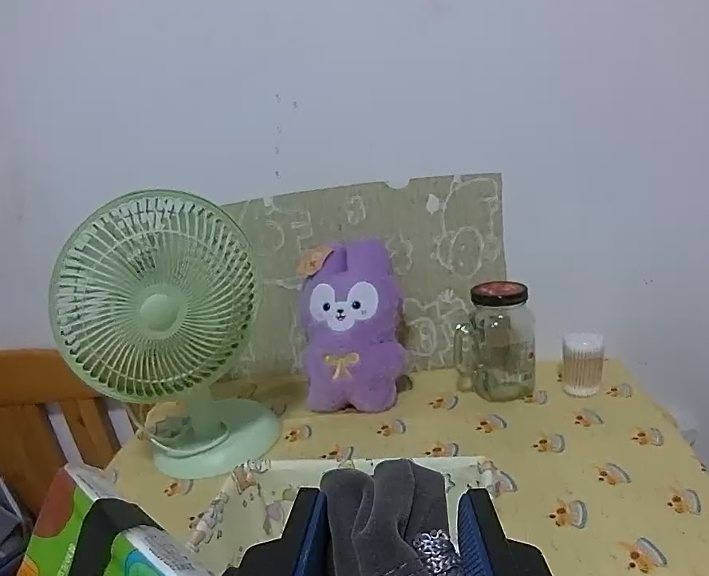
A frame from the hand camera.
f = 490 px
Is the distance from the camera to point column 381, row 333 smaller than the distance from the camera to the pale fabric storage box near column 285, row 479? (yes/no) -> No.
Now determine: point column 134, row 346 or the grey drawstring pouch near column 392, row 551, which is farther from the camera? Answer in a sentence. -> That would be point column 134, row 346.
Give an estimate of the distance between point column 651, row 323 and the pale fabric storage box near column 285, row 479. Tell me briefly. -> Approximately 599 mm.
